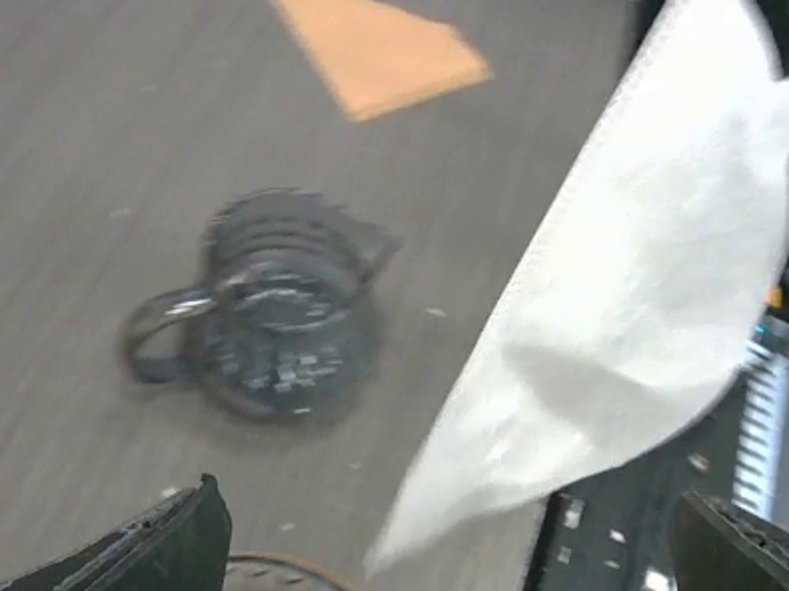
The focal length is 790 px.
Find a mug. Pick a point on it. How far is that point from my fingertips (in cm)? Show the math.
Where the fingertips would meet: pixel (453, 511), depth ≈ 14.9 cm
Mug: pixel (294, 342), depth ≈ 36.5 cm
Ahead = object depth - fingertip depth = 36.5 - 14.9 = 21.6 cm
Right of the fingertips ≈ -7.9 cm
Down from the fingertips ≈ -5.2 cm
Straight-line distance = sqrt(ahead^2 + right^2 + down^2) = sqrt(21.6^2 + (-7.9)^2 + (-5.2)^2) = 23.6 cm
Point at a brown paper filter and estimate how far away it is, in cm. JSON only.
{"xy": [382, 60], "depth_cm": 54.6}
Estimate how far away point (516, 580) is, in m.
0.427
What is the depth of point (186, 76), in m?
0.501
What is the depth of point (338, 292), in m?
0.445
